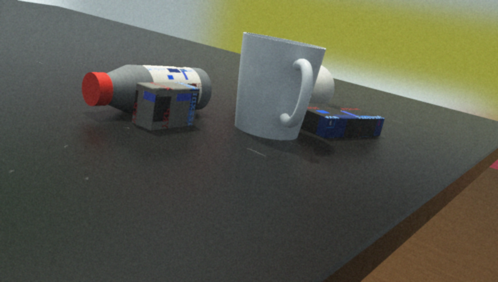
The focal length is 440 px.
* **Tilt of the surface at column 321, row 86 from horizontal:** 76°
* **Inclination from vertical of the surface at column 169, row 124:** 0°
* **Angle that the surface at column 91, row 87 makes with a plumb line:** 0°
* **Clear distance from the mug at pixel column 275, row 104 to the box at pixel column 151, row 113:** 4.4 cm
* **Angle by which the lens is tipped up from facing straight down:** 74°
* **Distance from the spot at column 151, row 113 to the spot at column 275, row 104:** 11.9 cm
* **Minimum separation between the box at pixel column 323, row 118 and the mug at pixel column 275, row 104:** 1.9 cm
